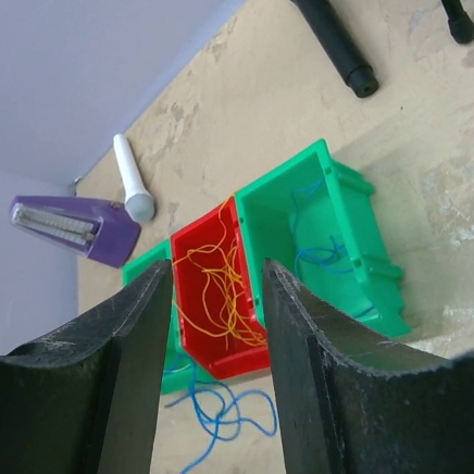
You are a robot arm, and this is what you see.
- I need to line up with the green plastic bin @ <177, 376>. How far sideways, in cm? Use a full sentence.
- The lateral move that lines the hand up with the green plastic bin @ <177, 376> is 5 centimeters to the left.
- What is the forward (approach-axis) distance from the jaw tips to the adjoining green bin @ <308, 212>, in cm? Use a full sentence.
- The remaining forward travel before the fingers are even with the adjoining green bin @ <308, 212> is 23 centimeters.
- If the hand keeps moving straight where it points, how far until the fingertips are level with the green plastic bin @ <177, 376>, in cm? Use a full sentence.
- Projected onto the approach axis, the distance from the fingertips to the green plastic bin @ <177, 376> comes to 11 centimeters.
